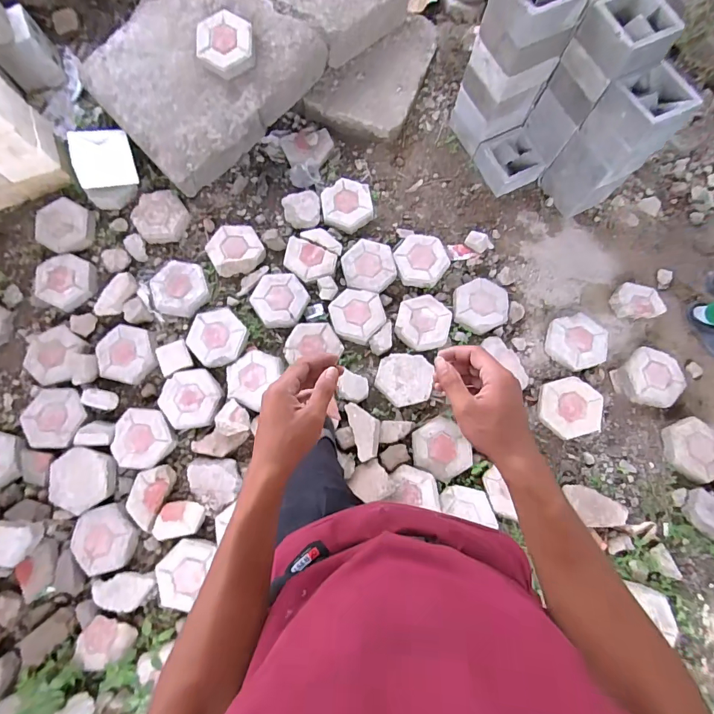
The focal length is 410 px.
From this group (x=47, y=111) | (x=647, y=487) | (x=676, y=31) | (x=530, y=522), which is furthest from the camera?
(x=47, y=111)

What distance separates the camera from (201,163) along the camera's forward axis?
1550 millimetres

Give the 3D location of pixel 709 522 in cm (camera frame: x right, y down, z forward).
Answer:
(111.7, 52.4, 131.0)

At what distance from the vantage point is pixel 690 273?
1.55 m

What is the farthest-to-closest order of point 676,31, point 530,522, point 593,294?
1. point 593,294
2. point 676,31
3. point 530,522

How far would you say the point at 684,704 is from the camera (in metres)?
0.31

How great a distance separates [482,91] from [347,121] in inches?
20.96

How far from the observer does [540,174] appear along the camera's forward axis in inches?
65.04

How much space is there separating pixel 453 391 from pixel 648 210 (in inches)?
68.36

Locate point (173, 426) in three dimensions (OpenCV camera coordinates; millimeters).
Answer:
(-633, 238, 1426)

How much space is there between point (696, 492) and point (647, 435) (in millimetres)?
214

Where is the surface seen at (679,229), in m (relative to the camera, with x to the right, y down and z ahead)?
(1.265, -0.501, 1.623)

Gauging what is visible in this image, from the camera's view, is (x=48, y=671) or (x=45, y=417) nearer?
(x=48, y=671)

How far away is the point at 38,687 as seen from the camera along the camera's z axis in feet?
3.89

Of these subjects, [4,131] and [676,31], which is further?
[4,131]

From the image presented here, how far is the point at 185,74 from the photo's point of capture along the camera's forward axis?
152.0cm

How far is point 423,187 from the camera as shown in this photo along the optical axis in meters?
1.70

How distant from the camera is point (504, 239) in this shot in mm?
1648

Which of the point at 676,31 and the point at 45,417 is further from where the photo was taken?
the point at 45,417

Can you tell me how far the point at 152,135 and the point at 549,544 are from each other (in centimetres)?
180.6

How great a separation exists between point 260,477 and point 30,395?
1566 millimetres

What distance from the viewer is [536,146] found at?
62.82 inches

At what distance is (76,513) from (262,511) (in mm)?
1334
